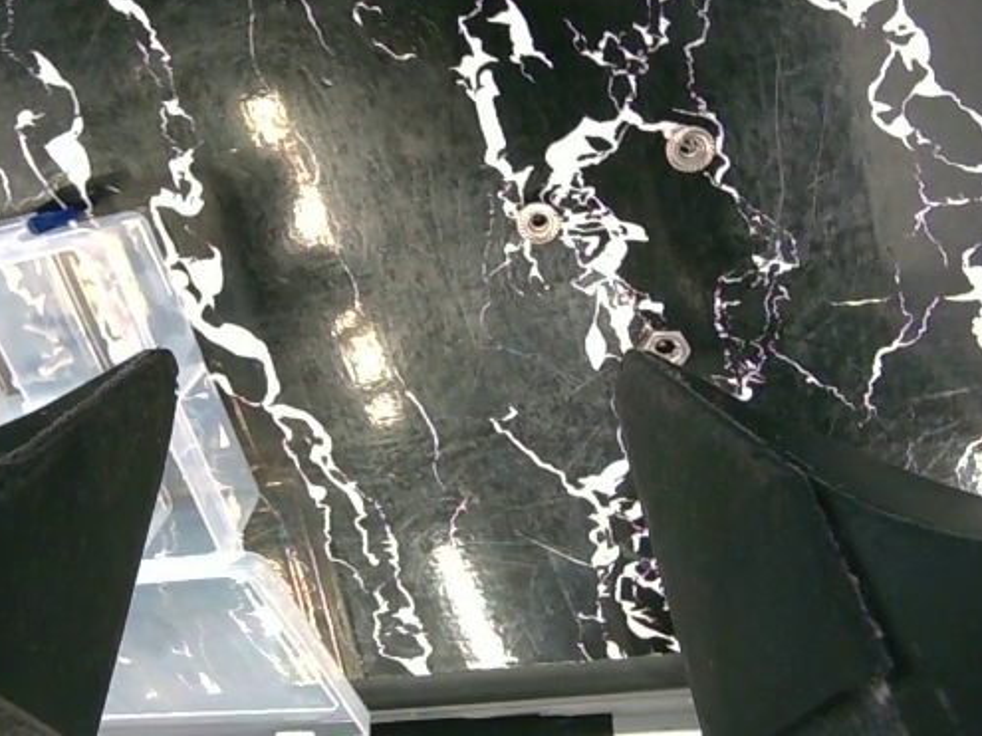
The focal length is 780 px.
Looking at the image, how far left or right of the fingertips is the nut at column 693, row 145?
That's 88mm to the right.
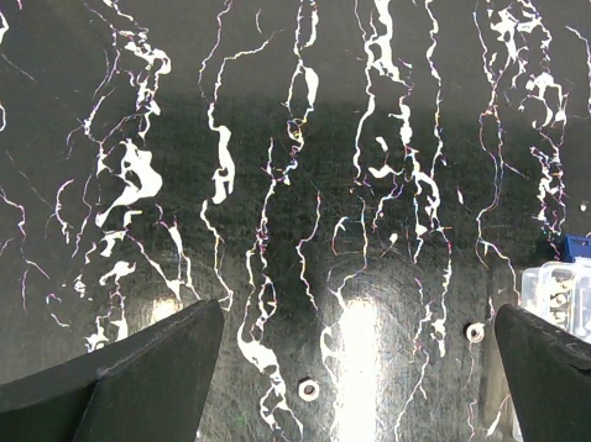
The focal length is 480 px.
Looking at the image, how far left or right of the fingertips is the nut at column 307, row 388?
That's 37mm to the left.
